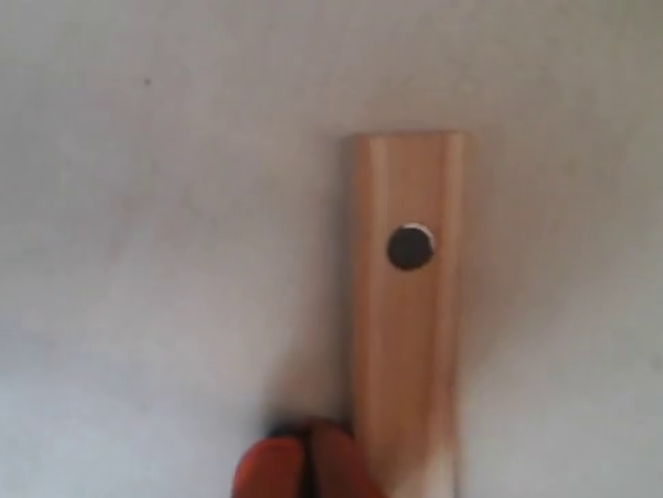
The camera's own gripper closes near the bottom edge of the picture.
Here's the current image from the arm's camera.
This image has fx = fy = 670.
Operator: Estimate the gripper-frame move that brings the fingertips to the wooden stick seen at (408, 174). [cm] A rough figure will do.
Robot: right: 1, up: 5 and back: 1
